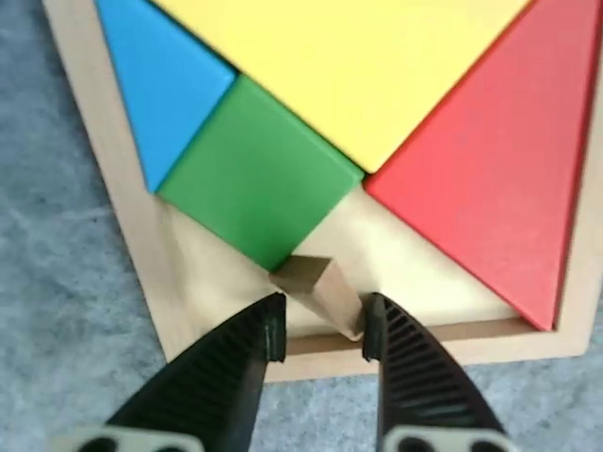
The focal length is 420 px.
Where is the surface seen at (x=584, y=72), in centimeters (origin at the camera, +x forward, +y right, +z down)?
(9.6, 6.1, -3.5)

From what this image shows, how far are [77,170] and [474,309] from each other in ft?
0.381

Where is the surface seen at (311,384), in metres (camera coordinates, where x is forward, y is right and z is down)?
(0.138, -0.001, 0.051)

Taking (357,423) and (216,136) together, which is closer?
(216,136)

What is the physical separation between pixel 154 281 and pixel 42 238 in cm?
3.1

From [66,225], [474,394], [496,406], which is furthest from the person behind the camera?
[496,406]

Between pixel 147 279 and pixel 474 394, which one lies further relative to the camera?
pixel 147 279

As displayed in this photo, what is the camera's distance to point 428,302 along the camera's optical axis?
12.7 cm

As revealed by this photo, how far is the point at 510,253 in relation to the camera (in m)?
0.115

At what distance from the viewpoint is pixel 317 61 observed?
0.300 ft

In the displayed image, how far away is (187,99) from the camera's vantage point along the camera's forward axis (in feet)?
0.317

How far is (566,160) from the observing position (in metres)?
0.105

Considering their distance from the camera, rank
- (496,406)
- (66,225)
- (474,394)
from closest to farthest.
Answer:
1. (474,394)
2. (66,225)
3. (496,406)

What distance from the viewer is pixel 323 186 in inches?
4.13

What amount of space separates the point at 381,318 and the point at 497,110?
0.187 feet

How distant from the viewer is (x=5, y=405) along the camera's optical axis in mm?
140

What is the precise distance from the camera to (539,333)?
0.125m

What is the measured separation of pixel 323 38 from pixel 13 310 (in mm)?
115

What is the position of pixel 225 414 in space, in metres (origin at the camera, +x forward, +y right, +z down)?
(0.081, -0.017, 0.036)

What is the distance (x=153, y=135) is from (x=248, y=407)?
0.214ft

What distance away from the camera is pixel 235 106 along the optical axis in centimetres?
9.6

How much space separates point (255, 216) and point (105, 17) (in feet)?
0.176

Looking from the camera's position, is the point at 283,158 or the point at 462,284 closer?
the point at 283,158
